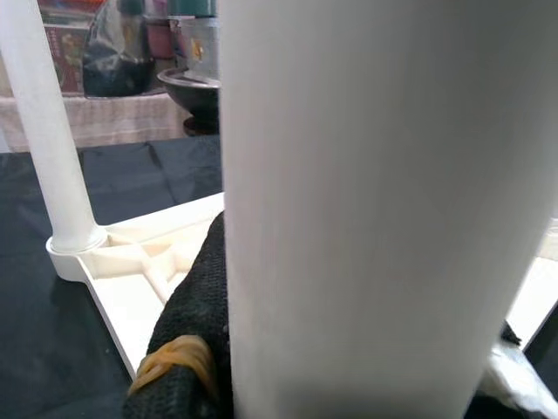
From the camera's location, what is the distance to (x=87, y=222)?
0.305m

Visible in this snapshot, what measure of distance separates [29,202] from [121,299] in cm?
22.6

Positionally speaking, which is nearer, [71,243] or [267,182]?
[267,182]

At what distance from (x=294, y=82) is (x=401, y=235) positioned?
0.032m

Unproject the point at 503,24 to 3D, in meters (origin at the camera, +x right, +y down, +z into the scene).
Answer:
(0.033, -0.027, 0.052)

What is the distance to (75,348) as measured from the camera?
24.9 cm

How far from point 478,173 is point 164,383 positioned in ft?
0.211

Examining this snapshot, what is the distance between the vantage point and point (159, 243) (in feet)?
1.041

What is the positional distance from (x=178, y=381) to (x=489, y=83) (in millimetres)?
71

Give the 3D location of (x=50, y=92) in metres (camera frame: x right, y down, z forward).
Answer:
(-0.170, -0.084, 0.260)

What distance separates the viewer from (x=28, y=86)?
250 mm

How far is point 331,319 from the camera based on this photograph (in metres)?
0.071

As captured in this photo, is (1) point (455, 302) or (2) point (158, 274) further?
(2) point (158, 274)

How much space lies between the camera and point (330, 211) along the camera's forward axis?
0.208 ft

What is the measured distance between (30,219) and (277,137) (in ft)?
1.357

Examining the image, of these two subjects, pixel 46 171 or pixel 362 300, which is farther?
pixel 46 171

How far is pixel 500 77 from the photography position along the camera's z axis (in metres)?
0.054

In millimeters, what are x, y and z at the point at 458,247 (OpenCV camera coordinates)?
(31, 7, 61)

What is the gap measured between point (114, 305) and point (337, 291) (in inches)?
9.82

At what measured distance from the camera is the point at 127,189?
0.438m

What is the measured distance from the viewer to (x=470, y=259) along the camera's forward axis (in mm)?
62
